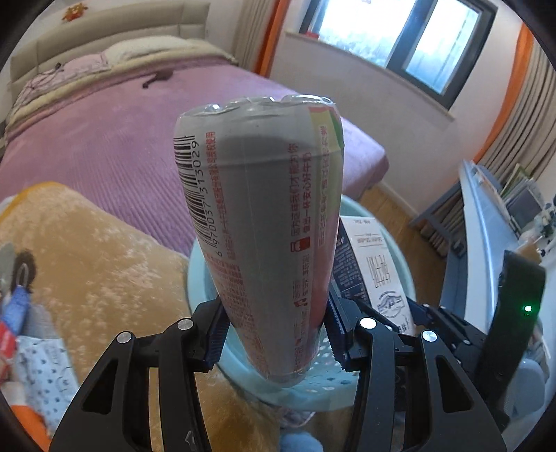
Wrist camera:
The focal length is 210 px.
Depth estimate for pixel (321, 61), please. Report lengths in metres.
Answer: about 1.384 m
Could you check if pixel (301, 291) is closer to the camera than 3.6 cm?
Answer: no
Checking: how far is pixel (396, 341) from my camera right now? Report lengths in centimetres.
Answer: about 6.6 cm
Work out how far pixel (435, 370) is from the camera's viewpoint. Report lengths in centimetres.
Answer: about 4.4 cm
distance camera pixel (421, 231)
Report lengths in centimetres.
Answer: about 151.4 cm
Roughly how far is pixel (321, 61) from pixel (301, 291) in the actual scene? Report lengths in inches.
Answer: about 79.0 in
